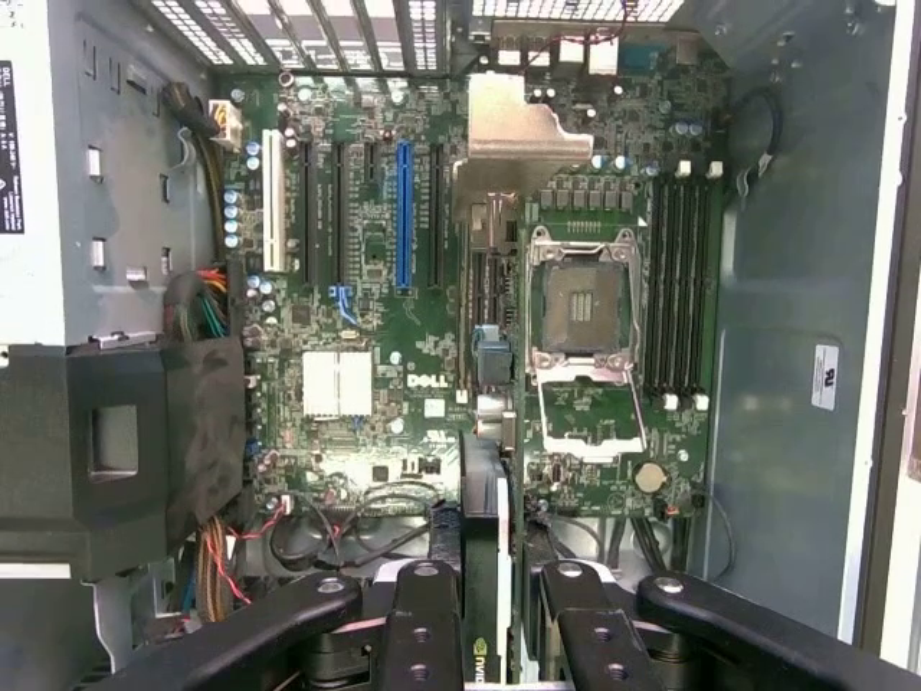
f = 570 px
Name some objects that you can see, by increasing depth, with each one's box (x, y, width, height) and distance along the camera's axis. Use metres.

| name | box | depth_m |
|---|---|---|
| silver metal bracket | [89, 559, 87, 115] | 0.283 |
| green computer motherboard | [224, 43, 503, 472] | 0.369 |

